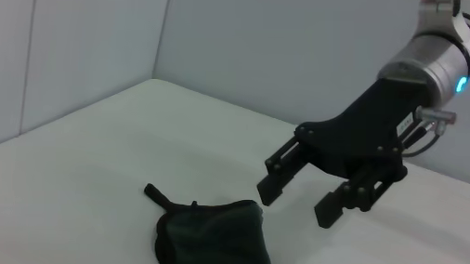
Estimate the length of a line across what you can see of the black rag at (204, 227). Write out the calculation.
Real span ≈ 10.1 cm
Endpoints: (156, 227), (261, 227)
Span in the image = 261 − 156 = 105 px
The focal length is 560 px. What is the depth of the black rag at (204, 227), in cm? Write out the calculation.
Distance = focal length × real span / span in the image = 560 × 10.1 / 105 = 53.9 cm
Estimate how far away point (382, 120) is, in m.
0.440
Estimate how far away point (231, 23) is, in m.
0.920
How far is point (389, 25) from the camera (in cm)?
84.2
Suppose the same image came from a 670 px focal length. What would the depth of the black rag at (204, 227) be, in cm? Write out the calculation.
Distance = focal length × real span / span in the image = 670 × 10.1 / 105 = 64.4 cm
